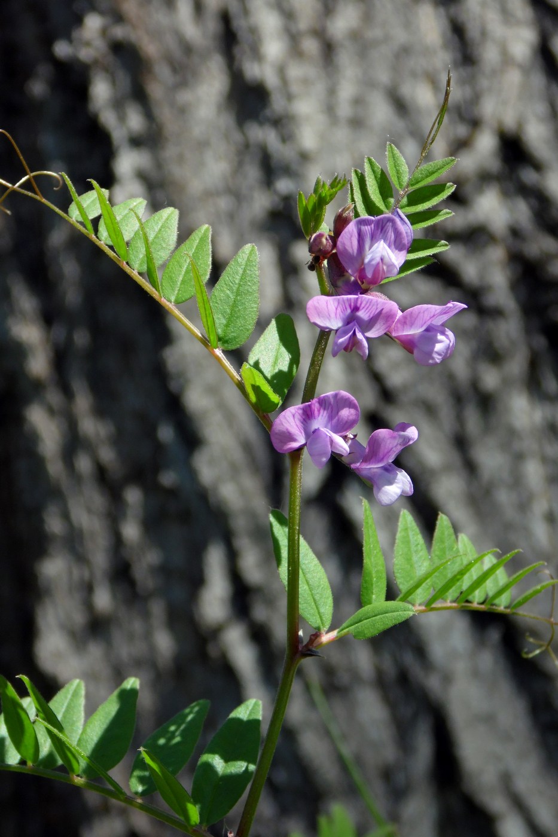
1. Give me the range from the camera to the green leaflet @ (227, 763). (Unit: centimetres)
That's 19.8cm.
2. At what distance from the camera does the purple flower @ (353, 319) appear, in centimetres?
18.0cm.
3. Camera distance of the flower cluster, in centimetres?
18.0cm or so.
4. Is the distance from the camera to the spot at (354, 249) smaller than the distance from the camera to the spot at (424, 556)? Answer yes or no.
Yes.
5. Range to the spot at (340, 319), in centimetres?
That's 17.9cm.
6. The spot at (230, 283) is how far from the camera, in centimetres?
Its depth is about 19.8cm.
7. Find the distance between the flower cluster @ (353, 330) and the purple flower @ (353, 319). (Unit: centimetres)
0.2cm
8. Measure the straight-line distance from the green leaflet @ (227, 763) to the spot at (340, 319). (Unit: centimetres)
I'd say 8.4cm.
